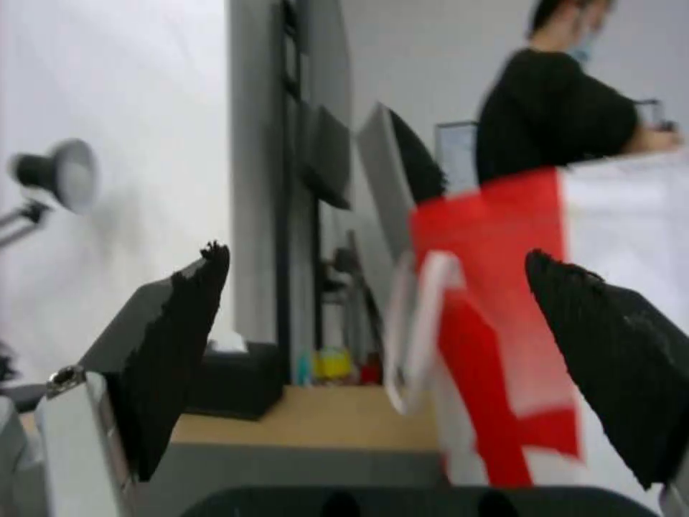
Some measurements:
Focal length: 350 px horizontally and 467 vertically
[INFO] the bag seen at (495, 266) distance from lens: 28.5 centimeters
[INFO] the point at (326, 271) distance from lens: 221.7 centimeters
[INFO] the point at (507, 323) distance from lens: 27.8 centimeters
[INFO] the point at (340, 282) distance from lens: 221.0 centimeters
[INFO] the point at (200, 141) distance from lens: 88.4 centimeters
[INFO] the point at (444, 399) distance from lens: 36.4 centimeters
